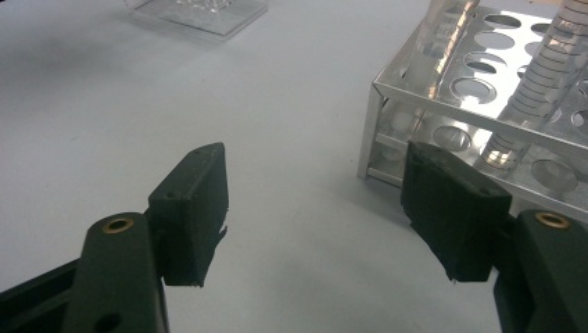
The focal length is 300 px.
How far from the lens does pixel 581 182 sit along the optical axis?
131 millimetres

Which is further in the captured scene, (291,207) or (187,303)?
(291,207)

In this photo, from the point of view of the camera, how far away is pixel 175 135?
229 millimetres

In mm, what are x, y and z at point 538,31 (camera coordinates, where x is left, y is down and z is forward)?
(-135, -74, 164)

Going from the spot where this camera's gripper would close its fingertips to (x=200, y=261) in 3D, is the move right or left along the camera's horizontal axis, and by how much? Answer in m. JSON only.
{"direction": "left", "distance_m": 0.032}

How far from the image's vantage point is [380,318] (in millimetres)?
143

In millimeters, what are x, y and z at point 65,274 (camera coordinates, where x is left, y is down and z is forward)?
(48, 23, 63)

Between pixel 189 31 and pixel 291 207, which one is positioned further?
pixel 189 31

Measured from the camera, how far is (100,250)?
60 millimetres

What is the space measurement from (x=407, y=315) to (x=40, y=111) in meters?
0.315

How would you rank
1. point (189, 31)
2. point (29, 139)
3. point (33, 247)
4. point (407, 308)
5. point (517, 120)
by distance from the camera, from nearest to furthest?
point (517, 120) < point (407, 308) < point (33, 247) < point (29, 139) < point (189, 31)

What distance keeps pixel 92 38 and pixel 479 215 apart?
1.332 ft

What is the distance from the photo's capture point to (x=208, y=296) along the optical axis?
0.503ft

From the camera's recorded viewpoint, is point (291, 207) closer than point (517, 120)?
No

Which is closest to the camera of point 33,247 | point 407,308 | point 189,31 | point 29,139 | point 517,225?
point 517,225

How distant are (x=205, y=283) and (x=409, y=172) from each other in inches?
4.69

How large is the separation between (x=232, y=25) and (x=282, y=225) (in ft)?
0.788

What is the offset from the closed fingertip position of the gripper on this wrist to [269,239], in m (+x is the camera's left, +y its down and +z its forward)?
(0.022, 0.035, 0.059)

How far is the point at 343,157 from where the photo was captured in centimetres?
20.7

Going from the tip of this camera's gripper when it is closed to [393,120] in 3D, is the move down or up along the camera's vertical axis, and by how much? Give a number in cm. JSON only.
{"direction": "up", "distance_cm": 3.1}

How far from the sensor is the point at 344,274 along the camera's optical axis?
0.516 feet

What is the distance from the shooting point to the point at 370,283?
0.153 meters

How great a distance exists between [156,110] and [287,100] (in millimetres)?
110

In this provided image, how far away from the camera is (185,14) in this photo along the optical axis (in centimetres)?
32.8

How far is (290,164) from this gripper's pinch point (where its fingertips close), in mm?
94

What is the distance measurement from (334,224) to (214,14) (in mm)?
253

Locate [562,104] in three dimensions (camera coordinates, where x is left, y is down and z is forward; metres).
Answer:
(-0.111, -0.026, 0.124)
